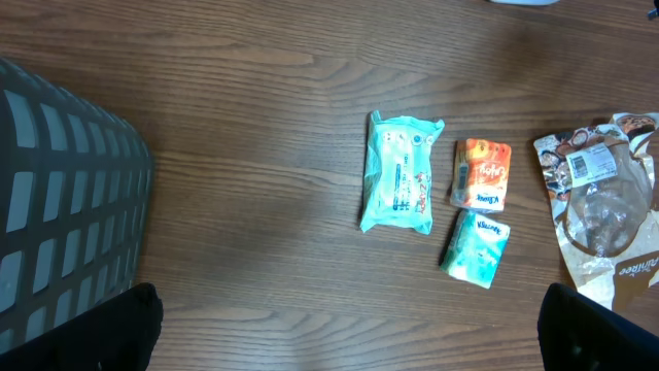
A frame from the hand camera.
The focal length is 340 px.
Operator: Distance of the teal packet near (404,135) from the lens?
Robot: 0.353 metres
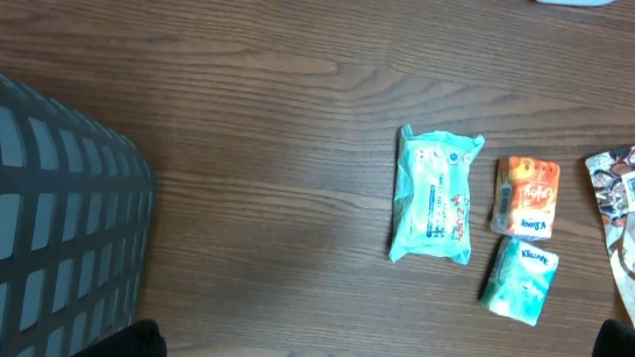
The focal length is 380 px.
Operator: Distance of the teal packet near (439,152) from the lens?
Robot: 0.353 metres
